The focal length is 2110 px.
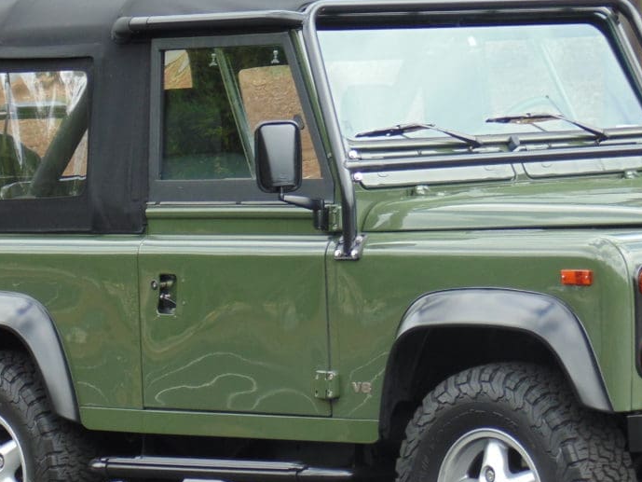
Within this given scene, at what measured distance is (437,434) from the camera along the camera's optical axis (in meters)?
6.71

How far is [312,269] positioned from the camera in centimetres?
712

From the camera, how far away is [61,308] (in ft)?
25.9

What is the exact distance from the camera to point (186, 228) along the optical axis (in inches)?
299

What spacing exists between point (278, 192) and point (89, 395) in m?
1.17

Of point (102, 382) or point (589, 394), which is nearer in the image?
point (589, 394)

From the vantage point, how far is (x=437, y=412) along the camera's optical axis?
264 inches

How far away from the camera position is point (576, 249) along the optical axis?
6.31 metres

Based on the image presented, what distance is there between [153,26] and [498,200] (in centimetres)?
159

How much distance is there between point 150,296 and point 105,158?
0.60 metres

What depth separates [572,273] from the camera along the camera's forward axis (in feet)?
20.6

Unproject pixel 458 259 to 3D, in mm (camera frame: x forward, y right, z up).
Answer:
(6651, 435, -59)

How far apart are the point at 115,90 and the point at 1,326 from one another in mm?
1010

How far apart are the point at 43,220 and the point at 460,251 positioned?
207 centimetres

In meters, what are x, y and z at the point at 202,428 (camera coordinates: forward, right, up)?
(7.49, -0.42, -0.66)

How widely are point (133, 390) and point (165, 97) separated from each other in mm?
1081

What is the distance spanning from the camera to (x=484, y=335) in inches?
271

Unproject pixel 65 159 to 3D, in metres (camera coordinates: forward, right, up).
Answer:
(8.09, -0.97, 0.31)

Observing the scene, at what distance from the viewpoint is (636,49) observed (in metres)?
8.58

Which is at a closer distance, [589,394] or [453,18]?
[589,394]
